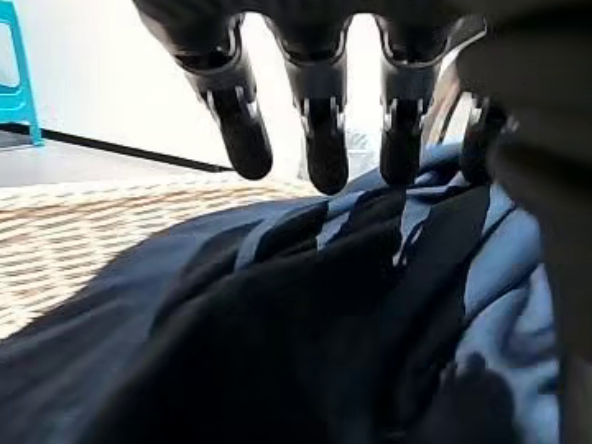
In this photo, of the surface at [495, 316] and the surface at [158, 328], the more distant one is the surface at [158, 328].
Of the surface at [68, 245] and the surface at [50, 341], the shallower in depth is the surface at [50, 341].
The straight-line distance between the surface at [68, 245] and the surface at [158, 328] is 15.2 cm.
